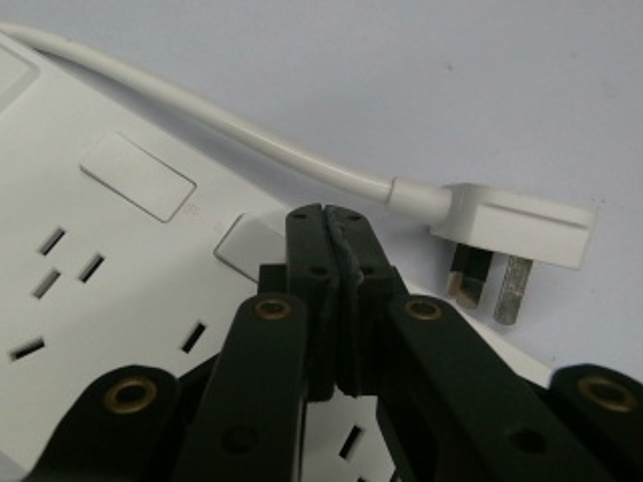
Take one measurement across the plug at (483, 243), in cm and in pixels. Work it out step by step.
True span ≈ 3.4 cm
Edge pixels: (468, 306), (497, 189)
Span in pixels = sqrt((497 - 468)^2 + (306 - 189)^2) = 121 px
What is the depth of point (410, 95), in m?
0.163
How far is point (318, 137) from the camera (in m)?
0.154
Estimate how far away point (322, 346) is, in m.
0.079
